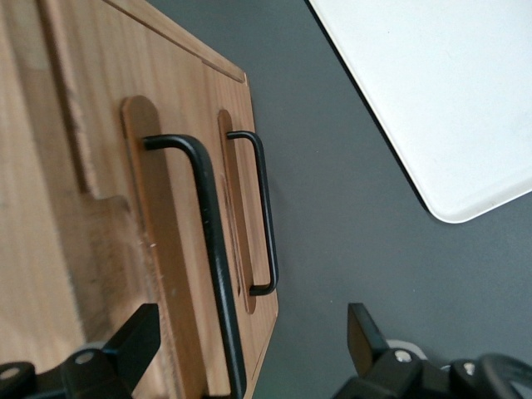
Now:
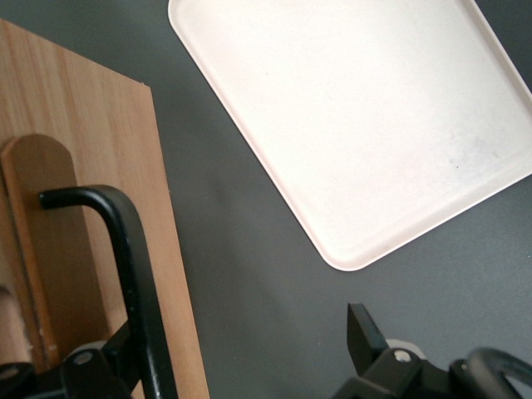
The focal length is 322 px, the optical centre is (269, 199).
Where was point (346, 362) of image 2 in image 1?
[439, 308]
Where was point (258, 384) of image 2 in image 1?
hidden
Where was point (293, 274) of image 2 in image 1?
[396, 226]
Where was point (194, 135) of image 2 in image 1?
[310, 93]
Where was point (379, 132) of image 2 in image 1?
[497, 92]
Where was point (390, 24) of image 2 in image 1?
out of view
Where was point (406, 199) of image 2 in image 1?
[517, 157]
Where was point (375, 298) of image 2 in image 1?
[474, 250]
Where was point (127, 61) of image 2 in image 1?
[249, 20]
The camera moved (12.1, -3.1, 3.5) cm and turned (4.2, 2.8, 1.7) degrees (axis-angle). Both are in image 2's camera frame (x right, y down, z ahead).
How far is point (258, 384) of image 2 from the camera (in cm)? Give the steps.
Match in image 1: hidden, so can't triangulate
Estimated depth ≈ 42.6 cm
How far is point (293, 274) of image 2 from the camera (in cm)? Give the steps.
Match in image 1: (396, 226)
Lens distortion: small
With the camera's turn undone = (396, 226) rotated by (-4.2, -2.8, -1.7) degrees = (380, 246)
Disparity in x = 380 − 293 = 87 px
Pixels from centre = 380 − 269 = 111 px
Depth = (focal length × move right − pixels from centre × move ahead) ÷ disparity = (322 × 12.1 − 111 × 3.5) ÷ 87 = (3896.2 − 388.5) ÷ 87 = 3507.7 ÷ 87 = 40.3 cm
